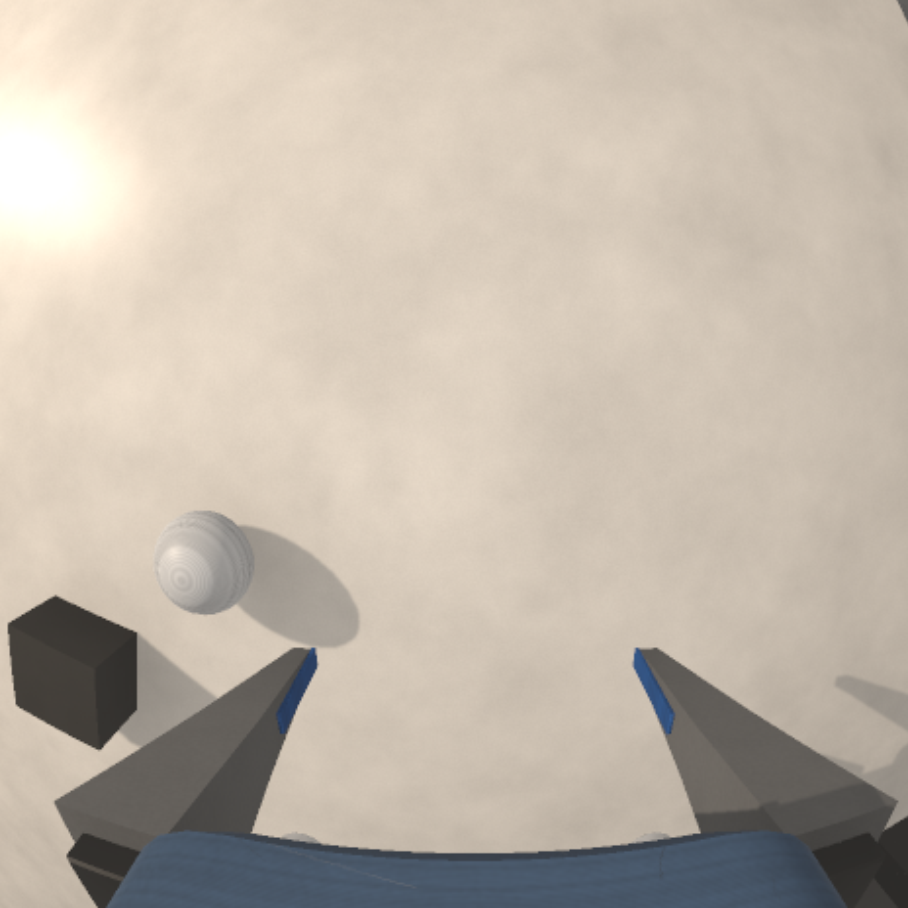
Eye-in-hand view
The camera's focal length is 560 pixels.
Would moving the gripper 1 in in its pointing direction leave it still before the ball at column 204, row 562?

yep

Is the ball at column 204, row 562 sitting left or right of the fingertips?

left

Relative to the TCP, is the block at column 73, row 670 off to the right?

nope

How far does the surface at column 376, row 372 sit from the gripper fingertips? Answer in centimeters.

~11.9 cm

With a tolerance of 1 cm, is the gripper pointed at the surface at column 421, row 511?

nope

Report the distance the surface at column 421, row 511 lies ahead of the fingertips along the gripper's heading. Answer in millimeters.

~92 mm

